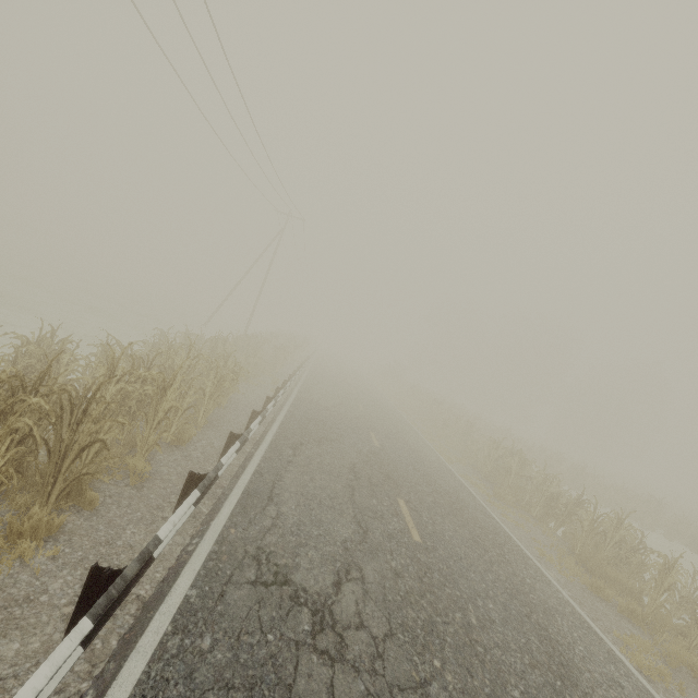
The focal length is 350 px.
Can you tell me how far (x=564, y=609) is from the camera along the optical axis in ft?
22.3

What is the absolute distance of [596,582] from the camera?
8492 mm

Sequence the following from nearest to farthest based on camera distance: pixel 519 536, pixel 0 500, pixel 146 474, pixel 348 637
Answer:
pixel 348 637, pixel 0 500, pixel 146 474, pixel 519 536

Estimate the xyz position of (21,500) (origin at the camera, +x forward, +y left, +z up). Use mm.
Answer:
(4449, 4178, -1926)

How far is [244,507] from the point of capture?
19.4ft

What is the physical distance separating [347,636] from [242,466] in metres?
4.22

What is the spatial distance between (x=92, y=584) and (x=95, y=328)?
18.4m

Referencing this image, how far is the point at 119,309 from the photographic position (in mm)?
25672

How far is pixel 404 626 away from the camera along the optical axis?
4539mm

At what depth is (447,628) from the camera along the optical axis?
481 centimetres

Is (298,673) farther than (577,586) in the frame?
No

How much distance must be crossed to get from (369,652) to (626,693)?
4312mm

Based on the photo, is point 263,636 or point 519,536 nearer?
point 263,636

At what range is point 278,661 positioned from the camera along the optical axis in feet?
11.4

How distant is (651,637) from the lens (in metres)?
7.52

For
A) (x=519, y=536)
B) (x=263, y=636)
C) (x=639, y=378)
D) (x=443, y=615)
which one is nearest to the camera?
(x=263, y=636)

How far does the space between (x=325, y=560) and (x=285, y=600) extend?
111 cm

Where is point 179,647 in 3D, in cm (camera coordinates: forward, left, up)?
(329, 160, -281)

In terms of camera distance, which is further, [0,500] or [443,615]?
[443,615]

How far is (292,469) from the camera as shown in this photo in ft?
26.5

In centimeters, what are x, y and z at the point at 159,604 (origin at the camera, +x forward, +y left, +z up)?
(367, 199, -269)
